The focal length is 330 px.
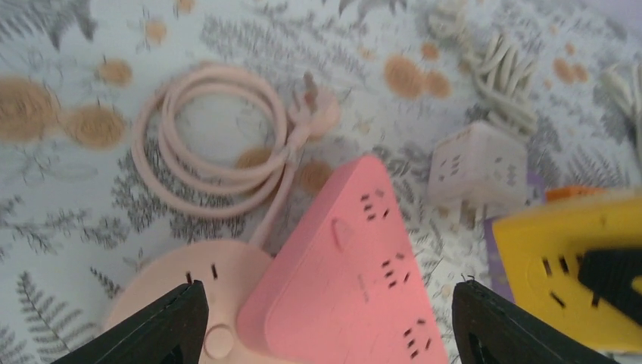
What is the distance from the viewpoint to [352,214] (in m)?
0.194

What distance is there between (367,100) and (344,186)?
0.394 feet

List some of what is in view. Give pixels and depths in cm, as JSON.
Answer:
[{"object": "pale pink round socket", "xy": [238, 277], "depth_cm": 17.1}, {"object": "white cube adapter", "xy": [478, 162], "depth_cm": 24.0}, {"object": "pink plug", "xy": [318, 114], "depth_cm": 22.7}, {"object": "yellow adapter", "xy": [576, 265], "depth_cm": 13.1}]

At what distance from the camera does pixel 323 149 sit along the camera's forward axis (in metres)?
0.256

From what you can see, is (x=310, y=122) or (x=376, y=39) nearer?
(x=310, y=122)

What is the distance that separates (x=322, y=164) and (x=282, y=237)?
0.212ft

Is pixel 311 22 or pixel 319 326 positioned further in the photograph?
pixel 311 22

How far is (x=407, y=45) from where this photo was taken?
32.8 centimetres

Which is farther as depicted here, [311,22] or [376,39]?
[376,39]

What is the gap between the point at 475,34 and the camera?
38.1 cm

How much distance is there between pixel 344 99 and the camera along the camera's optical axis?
27.9 cm

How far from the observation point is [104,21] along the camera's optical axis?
0.217 meters

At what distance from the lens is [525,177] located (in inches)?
9.99

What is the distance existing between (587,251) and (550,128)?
1.066 ft

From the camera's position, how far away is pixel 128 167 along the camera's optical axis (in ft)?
0.651

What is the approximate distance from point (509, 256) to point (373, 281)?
73mm

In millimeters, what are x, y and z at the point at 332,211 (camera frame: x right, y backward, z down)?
(6, -185, 17)

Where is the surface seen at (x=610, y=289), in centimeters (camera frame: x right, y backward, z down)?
(10.8, -12.2, 4.1)
